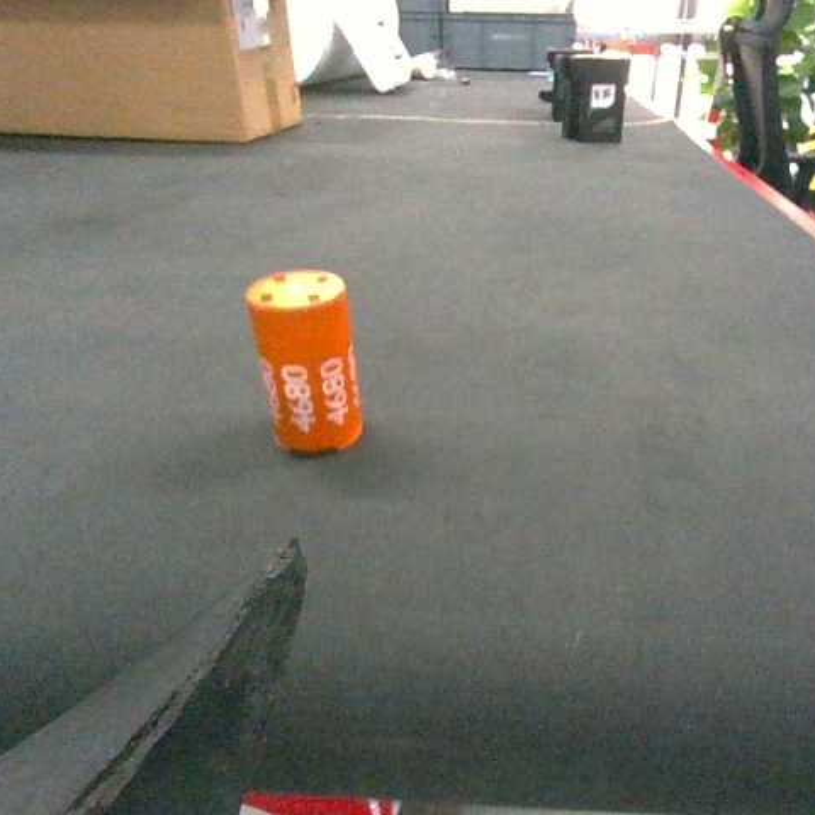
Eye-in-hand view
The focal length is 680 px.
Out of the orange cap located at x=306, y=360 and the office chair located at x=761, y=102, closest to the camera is the orange cap.
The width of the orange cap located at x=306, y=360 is 4.4 centimetres.
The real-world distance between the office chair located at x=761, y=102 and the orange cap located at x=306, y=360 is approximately 182.0 centimetres.
